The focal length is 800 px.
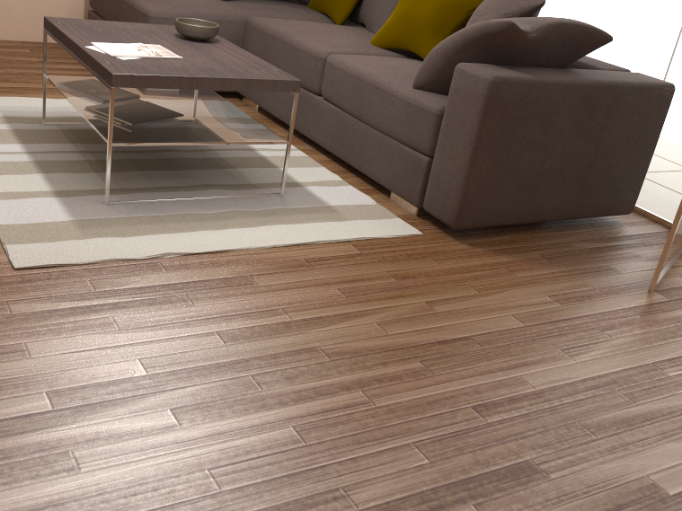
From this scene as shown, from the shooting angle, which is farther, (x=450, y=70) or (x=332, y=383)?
(x=450, y=70)

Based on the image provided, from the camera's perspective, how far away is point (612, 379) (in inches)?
107

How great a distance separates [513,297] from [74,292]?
1.67 m

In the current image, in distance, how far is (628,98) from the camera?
151 inches

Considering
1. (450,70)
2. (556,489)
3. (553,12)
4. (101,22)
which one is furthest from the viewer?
(553,12)

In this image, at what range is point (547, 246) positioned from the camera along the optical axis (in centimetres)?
378

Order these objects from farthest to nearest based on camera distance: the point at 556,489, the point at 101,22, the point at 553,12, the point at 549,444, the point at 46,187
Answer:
1. the point at 553,12
2. the point at 101,22
3. the point at 46,187
4. the point at 549,444
5. the point at 556,489

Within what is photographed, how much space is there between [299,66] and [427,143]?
1.21 meters

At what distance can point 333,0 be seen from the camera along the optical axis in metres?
5.44

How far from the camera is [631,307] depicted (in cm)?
330

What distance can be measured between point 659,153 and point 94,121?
116 inches

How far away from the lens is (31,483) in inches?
70.7

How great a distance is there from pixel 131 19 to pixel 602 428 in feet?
12.7

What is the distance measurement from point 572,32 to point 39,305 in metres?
2.59

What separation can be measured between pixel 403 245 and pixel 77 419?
1.80 metres

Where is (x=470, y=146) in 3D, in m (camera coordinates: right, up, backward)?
(0.56, 0.47, -3.46)

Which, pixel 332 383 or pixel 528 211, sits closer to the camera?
pixel 332 383

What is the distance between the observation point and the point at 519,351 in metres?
2.79

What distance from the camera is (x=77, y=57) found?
11.4 feet

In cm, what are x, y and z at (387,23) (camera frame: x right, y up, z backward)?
(27, 136, -469)

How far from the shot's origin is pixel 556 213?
3919mm

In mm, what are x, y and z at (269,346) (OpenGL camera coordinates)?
(-229, -288, -2524)
